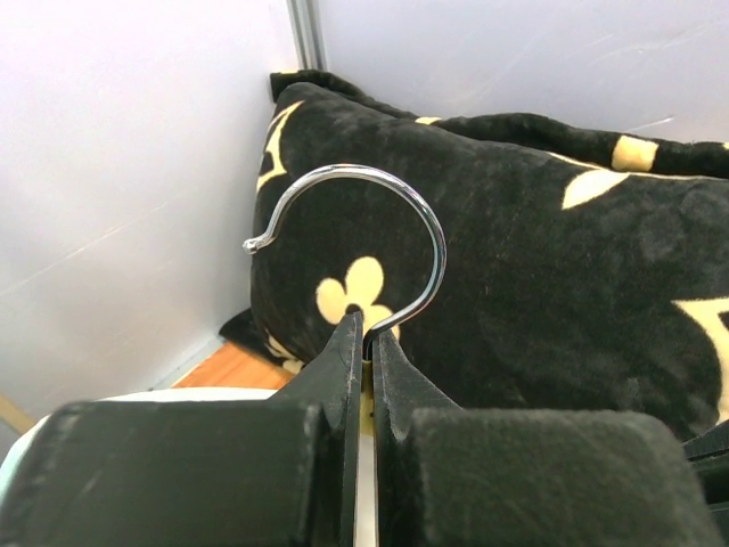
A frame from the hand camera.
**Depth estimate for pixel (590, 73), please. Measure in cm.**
44.4

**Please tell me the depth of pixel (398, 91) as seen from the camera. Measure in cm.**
60.3

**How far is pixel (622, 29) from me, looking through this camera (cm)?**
40.7

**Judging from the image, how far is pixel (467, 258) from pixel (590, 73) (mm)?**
243

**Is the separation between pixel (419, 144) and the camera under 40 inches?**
yes

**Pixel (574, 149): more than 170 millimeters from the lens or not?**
yes

